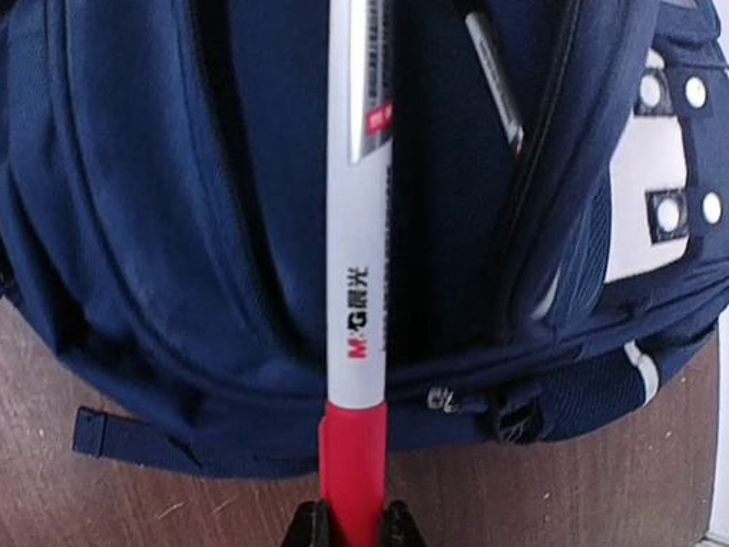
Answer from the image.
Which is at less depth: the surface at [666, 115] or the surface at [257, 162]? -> The surface at [257, 162]
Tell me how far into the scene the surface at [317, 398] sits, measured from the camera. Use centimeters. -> 13.8 cm
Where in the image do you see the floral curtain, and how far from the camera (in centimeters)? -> I can't spot any floral curtain.
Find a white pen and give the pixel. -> [353, 208]
